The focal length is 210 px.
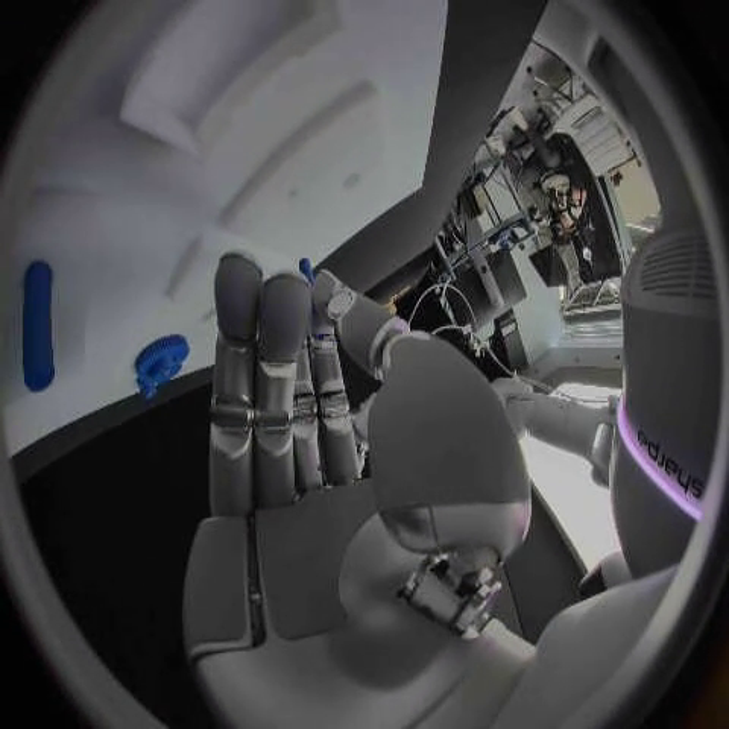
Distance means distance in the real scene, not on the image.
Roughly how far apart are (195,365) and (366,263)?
0.342 metres

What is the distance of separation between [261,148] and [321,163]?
0.045 m

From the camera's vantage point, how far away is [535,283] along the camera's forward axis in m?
2.365

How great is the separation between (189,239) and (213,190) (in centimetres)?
3.2

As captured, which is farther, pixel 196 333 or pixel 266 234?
pixel 196 333

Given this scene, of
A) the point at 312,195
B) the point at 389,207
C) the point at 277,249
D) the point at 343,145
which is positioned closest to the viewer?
the point at 343,145

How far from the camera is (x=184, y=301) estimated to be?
13.4 cm

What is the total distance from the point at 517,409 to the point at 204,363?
2.047 ft

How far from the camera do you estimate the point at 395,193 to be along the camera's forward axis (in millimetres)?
202

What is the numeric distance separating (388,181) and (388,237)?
0.158 m

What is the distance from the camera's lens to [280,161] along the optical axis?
9.3 centimetres

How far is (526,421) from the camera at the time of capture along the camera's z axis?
1.184 ft

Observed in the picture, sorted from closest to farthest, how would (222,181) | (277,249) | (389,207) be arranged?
1. (222,181)
2. (277,249)
3. (389,207)

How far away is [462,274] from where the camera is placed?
113.0cm

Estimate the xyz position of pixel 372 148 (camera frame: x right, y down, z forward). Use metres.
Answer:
(0.011, -0.130, 0.121)

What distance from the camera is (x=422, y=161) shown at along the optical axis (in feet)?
0.546

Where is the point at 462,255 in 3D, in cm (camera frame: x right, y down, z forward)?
(62.4, -52.0, 107.3)

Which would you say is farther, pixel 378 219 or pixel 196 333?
pixel 378 219

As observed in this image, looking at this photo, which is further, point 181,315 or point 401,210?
point 401,210

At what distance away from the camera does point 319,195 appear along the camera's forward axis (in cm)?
14.0

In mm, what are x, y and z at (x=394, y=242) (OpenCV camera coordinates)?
(69, -189, 368)

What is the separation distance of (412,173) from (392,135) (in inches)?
2.90

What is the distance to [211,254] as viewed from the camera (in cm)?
11.9
